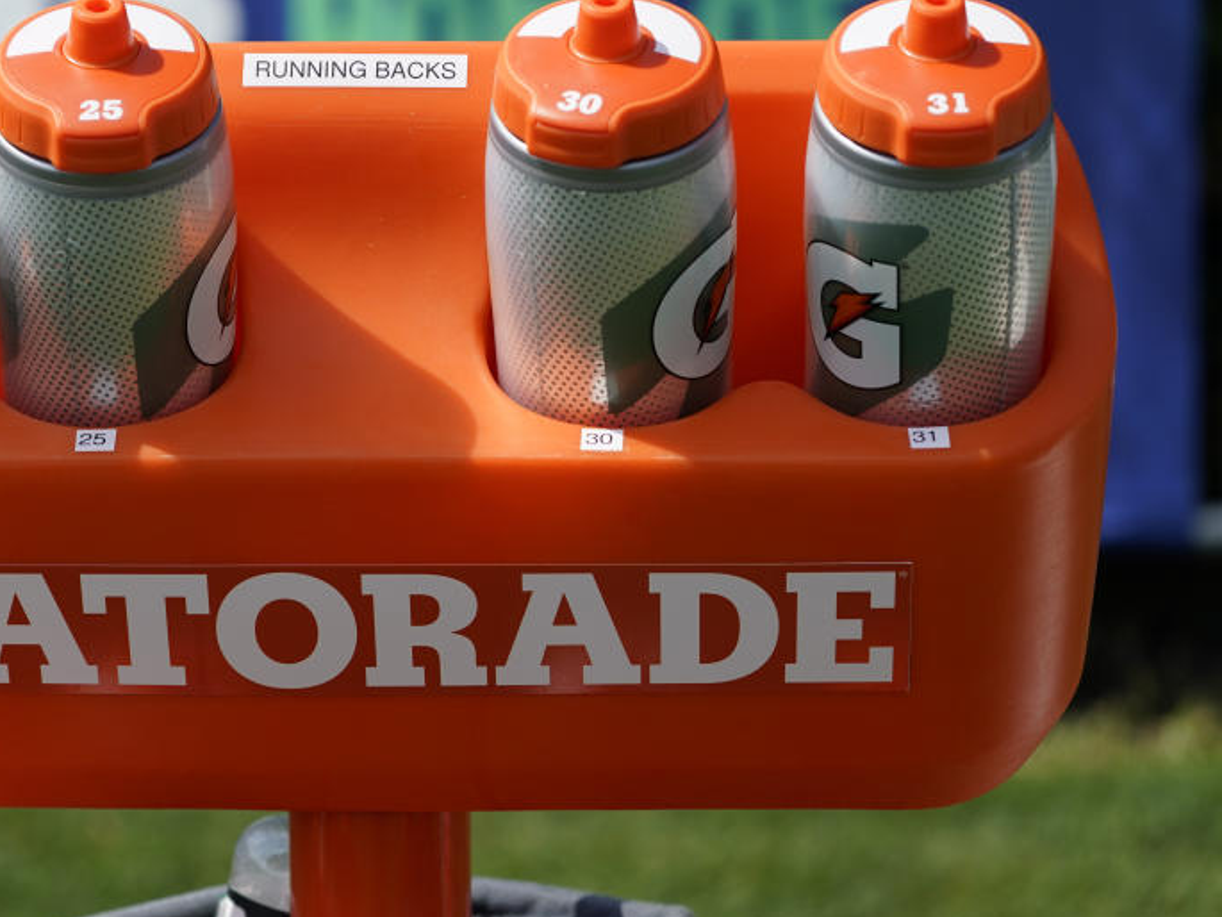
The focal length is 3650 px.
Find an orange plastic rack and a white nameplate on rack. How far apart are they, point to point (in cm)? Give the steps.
Orange plastic rack: at (377, 493), depth ≈ 116.7 cm
White nameplate on rack: at (354, 70), depth ≈ 124.2 cm
Difference across the image ≈ 14.2 cm
Depth difference = 124.2 - 116.7 = 7.5 cm
Distance = √(difference across the image² + depth difference²) = √(14.2² + 7.5²) = 16.1 cm
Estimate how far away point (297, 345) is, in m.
1.207
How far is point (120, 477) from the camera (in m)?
1.167
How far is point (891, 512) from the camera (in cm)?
116.3
